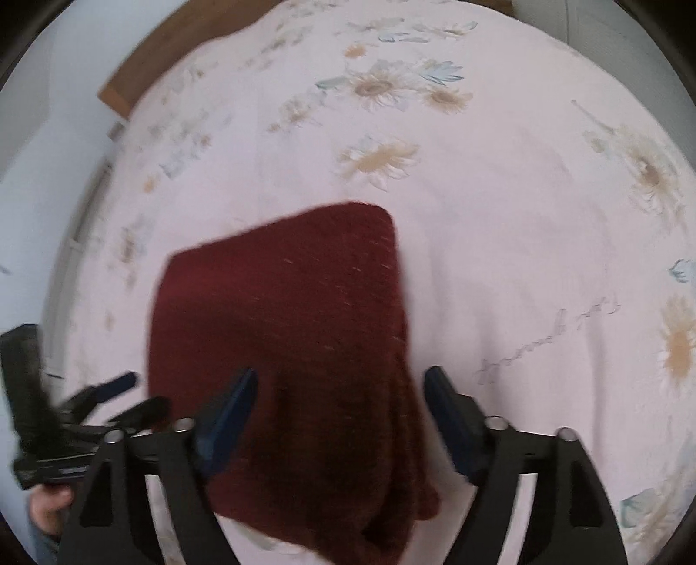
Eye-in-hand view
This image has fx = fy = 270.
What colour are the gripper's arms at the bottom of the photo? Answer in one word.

Black

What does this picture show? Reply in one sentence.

A piece of dark red fabric lies on a pale, flower-patterned sheet, with black gripper jaws reaching in from the bottom and part of a hand holding a black device at the lower left.

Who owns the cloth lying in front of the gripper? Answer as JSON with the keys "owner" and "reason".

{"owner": null, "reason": "The photo can't show who owns the cloth."}

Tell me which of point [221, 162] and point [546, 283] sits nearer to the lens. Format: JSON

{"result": "point [546, 283]"}

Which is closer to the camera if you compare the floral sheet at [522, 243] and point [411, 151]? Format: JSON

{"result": "floral sheet at [522, 243]"}

